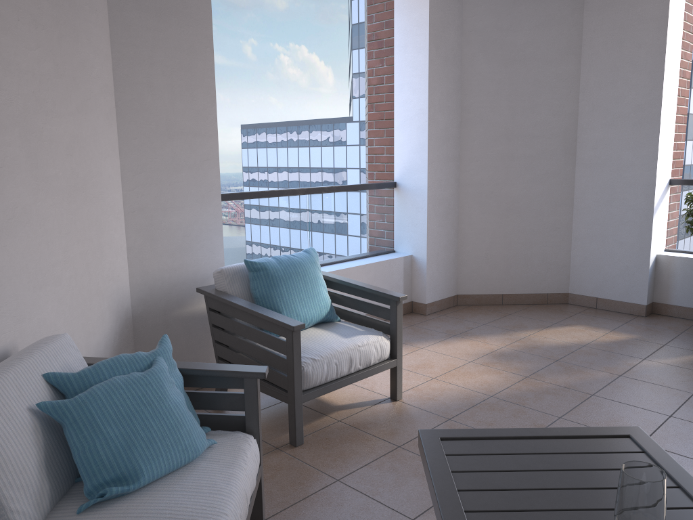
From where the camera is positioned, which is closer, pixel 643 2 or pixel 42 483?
pixel 42 483

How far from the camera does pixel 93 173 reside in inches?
106

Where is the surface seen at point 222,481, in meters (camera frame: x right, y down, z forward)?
(-0.36, 0.65, 1.77)

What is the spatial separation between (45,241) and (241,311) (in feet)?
3.26

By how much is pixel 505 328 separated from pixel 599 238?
1.24 meters

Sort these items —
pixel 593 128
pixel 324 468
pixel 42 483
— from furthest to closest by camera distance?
pixel 593 128 → pixel 324 468 → pixel 42 483

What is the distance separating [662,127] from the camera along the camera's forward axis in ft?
15.3

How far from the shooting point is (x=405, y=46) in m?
4.80

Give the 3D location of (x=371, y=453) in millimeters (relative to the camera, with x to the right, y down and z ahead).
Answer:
(113, 881, 2736)

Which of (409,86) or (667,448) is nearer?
(667,448)

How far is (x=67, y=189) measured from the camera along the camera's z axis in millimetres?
2446

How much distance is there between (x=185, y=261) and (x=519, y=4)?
3477 millimetres

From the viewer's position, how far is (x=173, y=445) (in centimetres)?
179

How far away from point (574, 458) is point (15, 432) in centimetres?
155

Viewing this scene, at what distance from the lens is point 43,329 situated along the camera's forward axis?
7.35 feet

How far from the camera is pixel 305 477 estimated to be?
2.54 meters

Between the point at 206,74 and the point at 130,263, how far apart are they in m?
1.11

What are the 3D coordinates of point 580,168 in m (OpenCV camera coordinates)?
(1.99, -0.78, 5.09)

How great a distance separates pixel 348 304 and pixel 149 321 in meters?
1.11

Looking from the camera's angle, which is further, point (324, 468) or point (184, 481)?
point (324, 468)

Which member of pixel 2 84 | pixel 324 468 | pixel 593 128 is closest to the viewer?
pixel 2 84

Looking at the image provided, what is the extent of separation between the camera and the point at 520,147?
509cm

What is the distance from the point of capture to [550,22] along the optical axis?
16.1 ft
